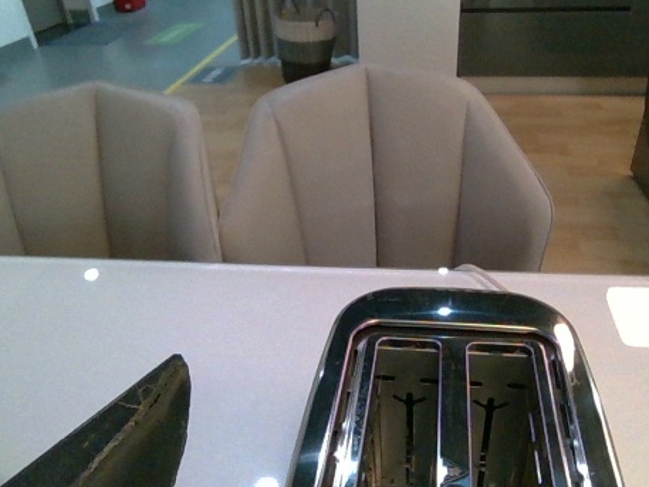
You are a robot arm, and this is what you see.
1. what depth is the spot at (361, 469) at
About 27.0 centimeters
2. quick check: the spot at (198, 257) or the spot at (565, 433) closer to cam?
The spot at (565, 433)
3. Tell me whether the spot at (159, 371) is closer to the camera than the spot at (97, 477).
No
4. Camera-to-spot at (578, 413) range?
About 27.5 centimeters
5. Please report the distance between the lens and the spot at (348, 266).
About 92.8 centimeters
